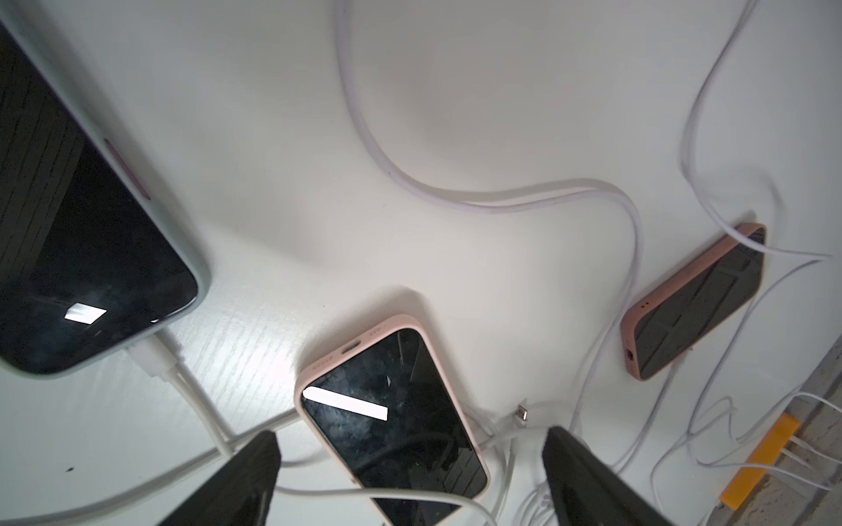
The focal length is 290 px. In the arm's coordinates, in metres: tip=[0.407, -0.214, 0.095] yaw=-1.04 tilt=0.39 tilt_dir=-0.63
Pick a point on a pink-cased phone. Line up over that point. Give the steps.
Pink-cased phone: pixel (399, 322)
Where the gripper would land: (364, 320)
Gap right in the picture: about 0.017 m
Gap up in the picture: about 0.000 m
Picture right, in the arm's axes = (cos(yaw), sin(yaw)) = (cos(-1.04), sin(-1.04)) = (0.506, -0.862)
Picture up, in the arm's axes = (-sin(yaw), cos(yaw)) = (0.862, 0.506)
Move = gap right * picture right + gap up * picture up = 0.017 * (0.506, -0.862) + 0.000 * (0.862, 0.506) = (0.009, -0.015) m
Target = tip + move = (0.407, -0.214) + (0.009, -0.015) = (0.416, -0.229) m
Length of the move = sqrt(0.009^2 + (-0.015)^2) = 0.017 m
Lined up to begin with (within 0.02 m)? 0.017 < 0.02, so yes
